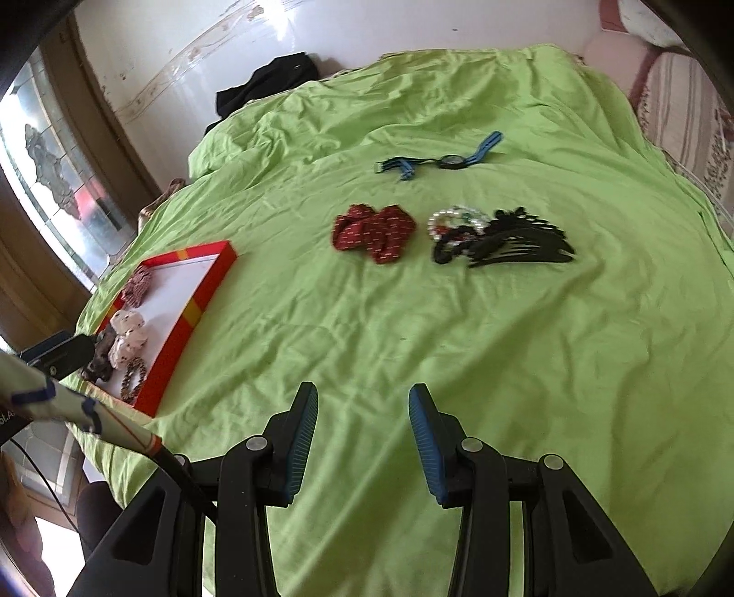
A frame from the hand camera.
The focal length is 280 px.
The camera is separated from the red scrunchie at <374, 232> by 277 mm.
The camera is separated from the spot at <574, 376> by 160 mm.
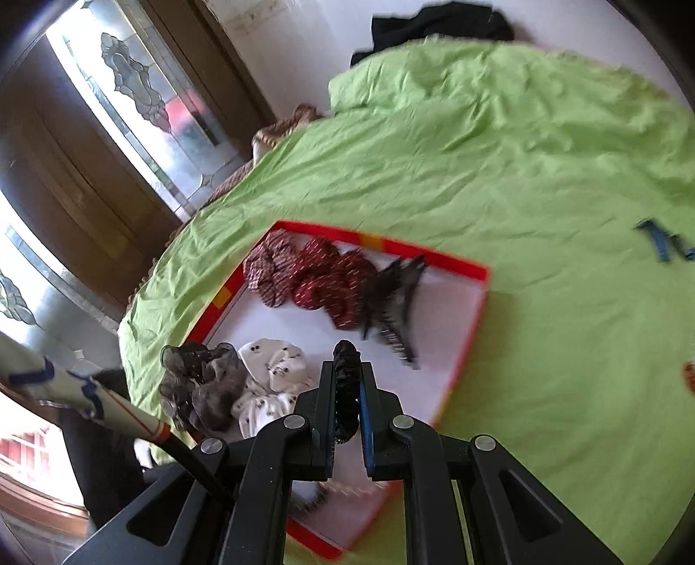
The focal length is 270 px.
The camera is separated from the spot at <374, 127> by 390 mm.
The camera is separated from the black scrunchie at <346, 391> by 106 mm.
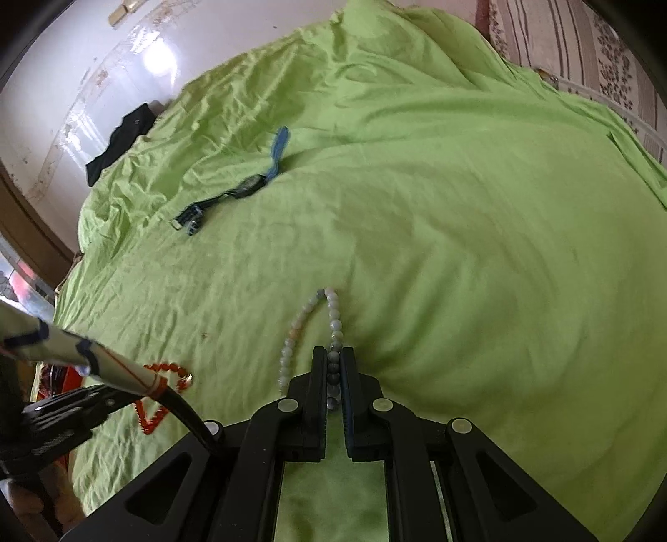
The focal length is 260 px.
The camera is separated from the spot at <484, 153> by 157 mm.
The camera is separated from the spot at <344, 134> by 260 mm.
